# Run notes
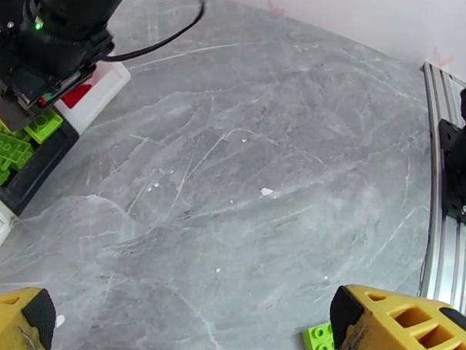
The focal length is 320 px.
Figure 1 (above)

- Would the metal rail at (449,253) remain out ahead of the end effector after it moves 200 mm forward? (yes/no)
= no
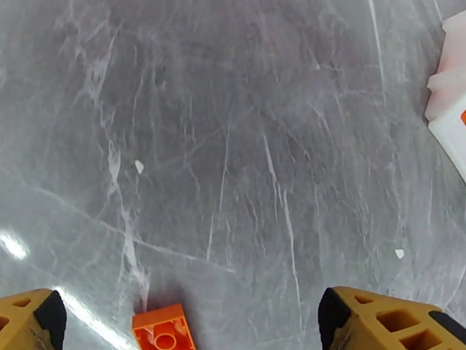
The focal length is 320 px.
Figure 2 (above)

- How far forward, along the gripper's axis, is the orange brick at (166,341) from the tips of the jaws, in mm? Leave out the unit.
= 36
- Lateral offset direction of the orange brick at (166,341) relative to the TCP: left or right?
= left
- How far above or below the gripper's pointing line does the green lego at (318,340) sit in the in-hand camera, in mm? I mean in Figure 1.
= down: 158
